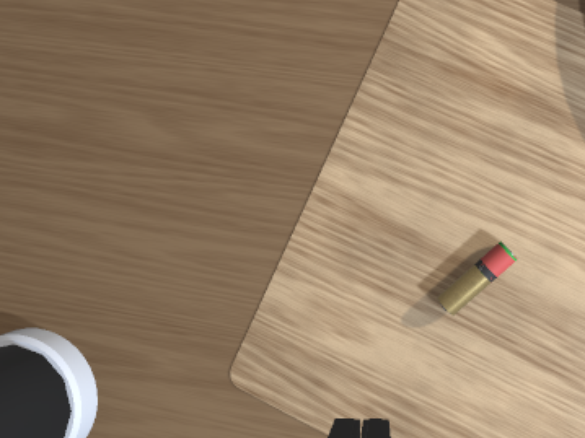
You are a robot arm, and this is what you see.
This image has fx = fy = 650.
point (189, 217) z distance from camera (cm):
42
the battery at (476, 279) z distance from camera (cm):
36
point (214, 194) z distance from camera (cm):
41
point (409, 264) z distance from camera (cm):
38
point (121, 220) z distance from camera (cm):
43
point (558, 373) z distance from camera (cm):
36
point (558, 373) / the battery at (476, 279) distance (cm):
8
